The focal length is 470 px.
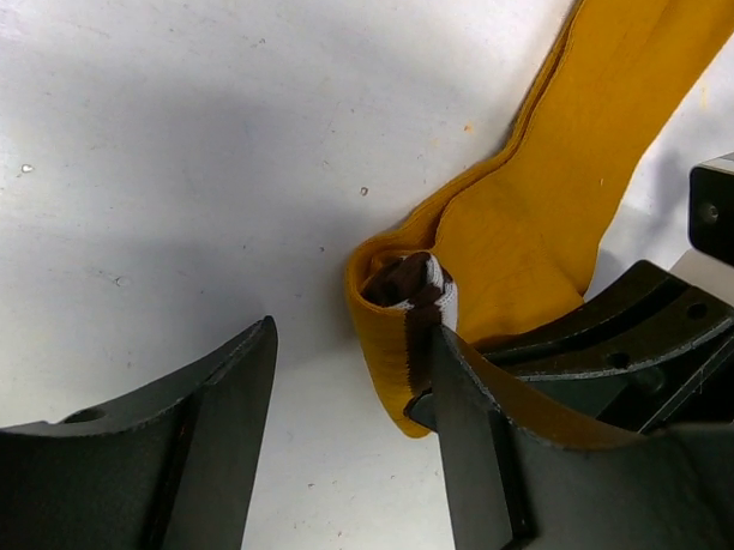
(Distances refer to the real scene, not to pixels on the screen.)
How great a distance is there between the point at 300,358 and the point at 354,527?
0.11 meters

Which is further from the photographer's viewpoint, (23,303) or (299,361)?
(299,361)

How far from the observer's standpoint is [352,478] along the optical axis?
20.9cm

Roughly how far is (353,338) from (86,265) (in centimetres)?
9.0

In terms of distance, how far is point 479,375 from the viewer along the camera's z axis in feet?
0.32

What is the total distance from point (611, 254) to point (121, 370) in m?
0.22

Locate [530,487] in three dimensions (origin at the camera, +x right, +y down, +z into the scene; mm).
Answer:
(20, 26, 56)

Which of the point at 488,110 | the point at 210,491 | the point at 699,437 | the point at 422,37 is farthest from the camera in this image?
the point at 488,110

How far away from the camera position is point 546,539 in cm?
5.8

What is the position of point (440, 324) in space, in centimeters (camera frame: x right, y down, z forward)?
(2.3, 1.5, 14.6)

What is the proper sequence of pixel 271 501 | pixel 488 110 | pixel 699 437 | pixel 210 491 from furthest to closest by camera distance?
pixel 271 501
pixel 488 110
pixel 210 491
pixel 699 437

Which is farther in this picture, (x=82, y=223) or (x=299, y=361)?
(x=299, y=361)

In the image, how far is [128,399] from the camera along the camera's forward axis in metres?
0.09

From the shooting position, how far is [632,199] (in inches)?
8.82

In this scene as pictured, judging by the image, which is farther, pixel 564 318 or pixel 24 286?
pixel 564 318

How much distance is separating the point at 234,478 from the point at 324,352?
0.222 ft

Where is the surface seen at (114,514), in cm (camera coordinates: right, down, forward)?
(-3.3, 3.2, 6.1)

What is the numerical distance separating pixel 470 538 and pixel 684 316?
13.1cm

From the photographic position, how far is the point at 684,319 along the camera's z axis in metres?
0.17

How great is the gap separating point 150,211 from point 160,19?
0.149ft

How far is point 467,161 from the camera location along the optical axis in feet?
0.54

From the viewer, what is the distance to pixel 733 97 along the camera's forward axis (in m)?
0.23

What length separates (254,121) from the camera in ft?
0.41
